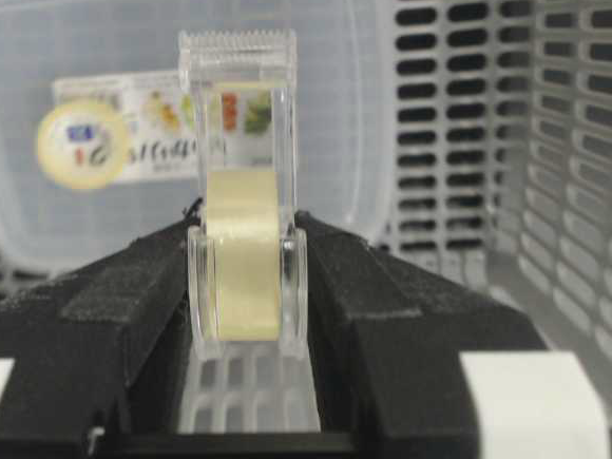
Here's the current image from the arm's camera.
Question: How much jaw opening does the round yellow sticker require?
Answer: 0.042 metres

Question: The round yellow sticker at (82, 136) and the translucent container at (29, 26): distance?
Answer: 0.057 metres

